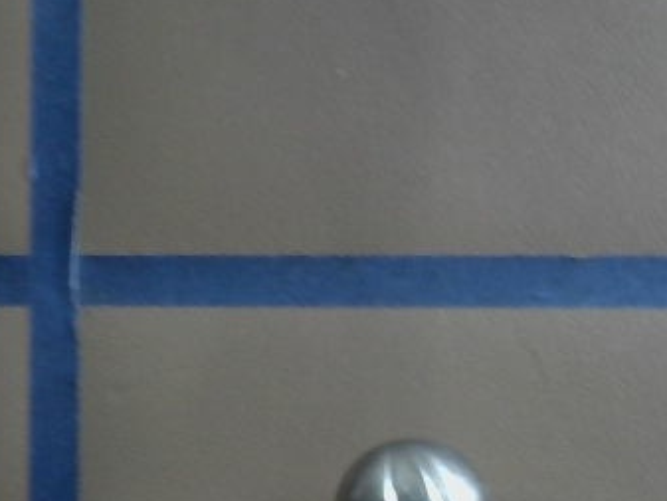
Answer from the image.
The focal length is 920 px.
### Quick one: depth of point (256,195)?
~17.6 cm

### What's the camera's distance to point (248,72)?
~17.8 cm

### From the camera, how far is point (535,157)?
~17.3 cm

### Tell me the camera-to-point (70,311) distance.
~17.7 cm

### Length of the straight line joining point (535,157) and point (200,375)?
~7.5 cm

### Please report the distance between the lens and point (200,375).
~17.4 cm

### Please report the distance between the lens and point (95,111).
~17.9 cm

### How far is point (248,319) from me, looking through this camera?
~17.4 cm

